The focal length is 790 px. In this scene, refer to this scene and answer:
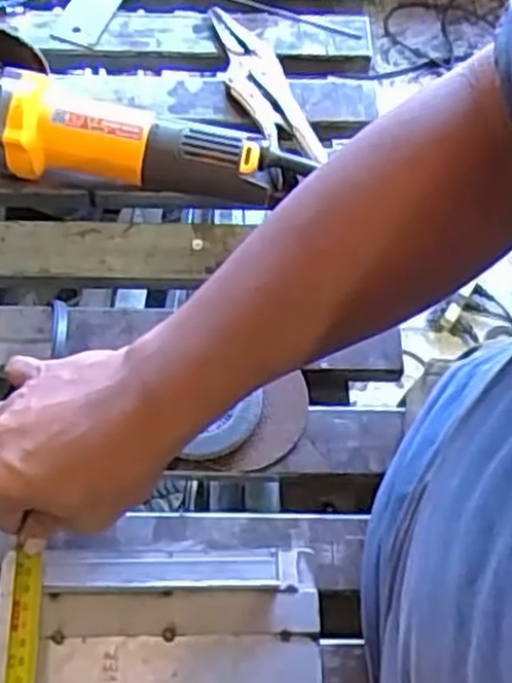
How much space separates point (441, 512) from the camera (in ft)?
1.113

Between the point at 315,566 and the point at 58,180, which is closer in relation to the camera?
the point at 315,566

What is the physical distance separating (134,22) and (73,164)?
0.187 meters

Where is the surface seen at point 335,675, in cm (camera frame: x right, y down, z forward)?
(4.9, 20.4, 50.6)

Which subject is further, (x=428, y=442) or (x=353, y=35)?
(x=353, y=35)

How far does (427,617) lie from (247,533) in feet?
0.738

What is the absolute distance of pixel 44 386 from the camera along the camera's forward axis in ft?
1.476

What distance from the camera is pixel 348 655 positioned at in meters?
0.513

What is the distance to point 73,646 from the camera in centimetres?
50.0

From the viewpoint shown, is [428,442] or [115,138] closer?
[428,442]

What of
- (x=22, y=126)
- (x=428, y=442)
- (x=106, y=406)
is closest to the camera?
(x=106, y=406)

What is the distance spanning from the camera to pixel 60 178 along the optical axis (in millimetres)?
630

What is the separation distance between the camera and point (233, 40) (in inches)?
27.26

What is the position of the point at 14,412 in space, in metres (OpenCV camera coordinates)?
(-0.135, 0.040, 0.443)

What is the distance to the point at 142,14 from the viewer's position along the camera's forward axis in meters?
0.709

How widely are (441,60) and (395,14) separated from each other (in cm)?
15.5

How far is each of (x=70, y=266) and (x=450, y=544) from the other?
0.384 metres

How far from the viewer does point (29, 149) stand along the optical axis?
58.2 cm

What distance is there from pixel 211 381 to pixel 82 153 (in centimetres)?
26.5

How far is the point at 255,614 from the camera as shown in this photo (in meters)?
0.510

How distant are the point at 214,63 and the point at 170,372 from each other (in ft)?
1.292

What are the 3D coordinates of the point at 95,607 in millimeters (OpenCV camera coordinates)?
(-101, 166, 507)

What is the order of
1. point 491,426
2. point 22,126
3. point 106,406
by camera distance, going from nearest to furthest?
point 491,426 → point 106,406 → point 22,126
